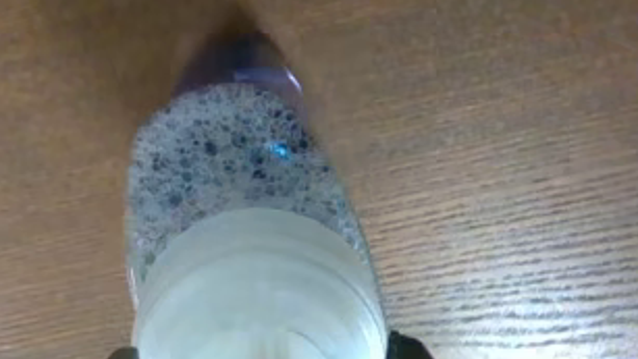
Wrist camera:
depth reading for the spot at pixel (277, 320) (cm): 9.7
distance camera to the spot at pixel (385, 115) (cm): 22.7
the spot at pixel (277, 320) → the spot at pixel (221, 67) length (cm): 13.4
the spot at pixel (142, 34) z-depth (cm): 21.2
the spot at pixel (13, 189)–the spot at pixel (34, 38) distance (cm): 5.4
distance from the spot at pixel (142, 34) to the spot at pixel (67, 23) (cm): 2.5
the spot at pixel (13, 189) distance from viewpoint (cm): 22.4
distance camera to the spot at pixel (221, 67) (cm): 21.6
